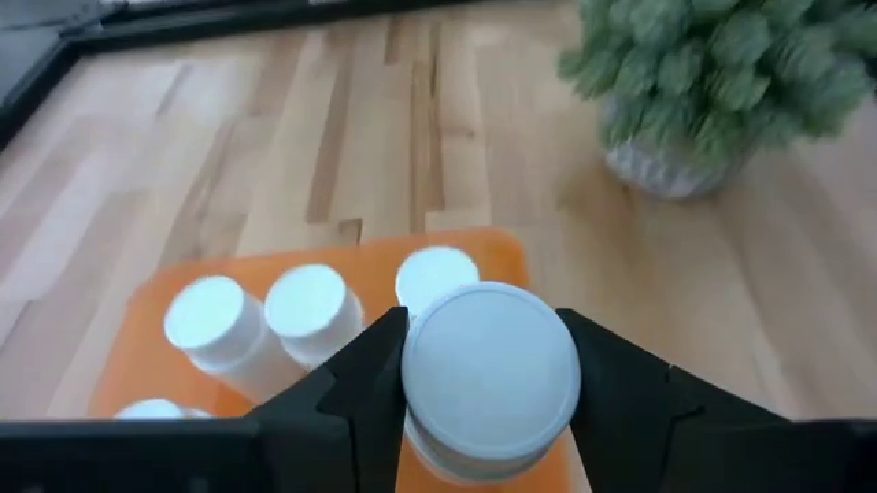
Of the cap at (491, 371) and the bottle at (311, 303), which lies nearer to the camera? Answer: cap
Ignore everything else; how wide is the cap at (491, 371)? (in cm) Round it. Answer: 3
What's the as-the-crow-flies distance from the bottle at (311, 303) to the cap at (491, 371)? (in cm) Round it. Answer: 12
